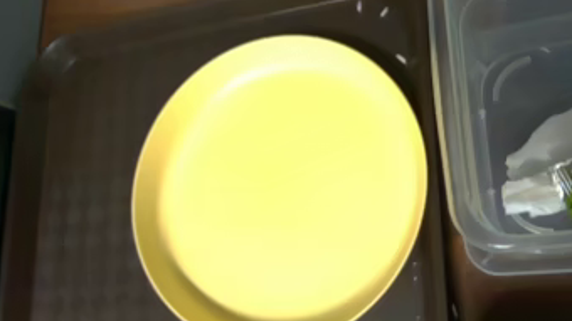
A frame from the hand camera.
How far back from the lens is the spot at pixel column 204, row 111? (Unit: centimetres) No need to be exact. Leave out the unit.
37

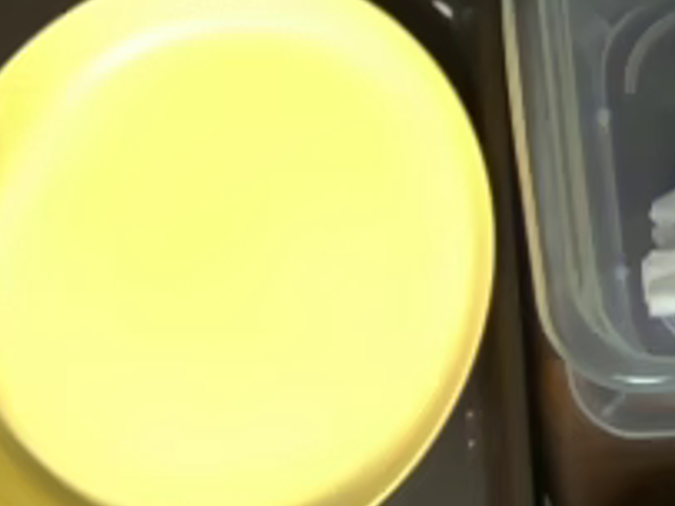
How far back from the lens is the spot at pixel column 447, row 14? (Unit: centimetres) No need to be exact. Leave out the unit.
33

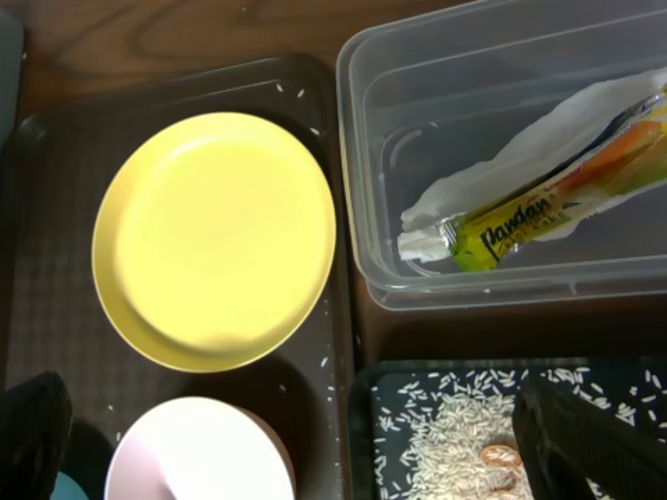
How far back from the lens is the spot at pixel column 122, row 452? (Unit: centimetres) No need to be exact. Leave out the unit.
29

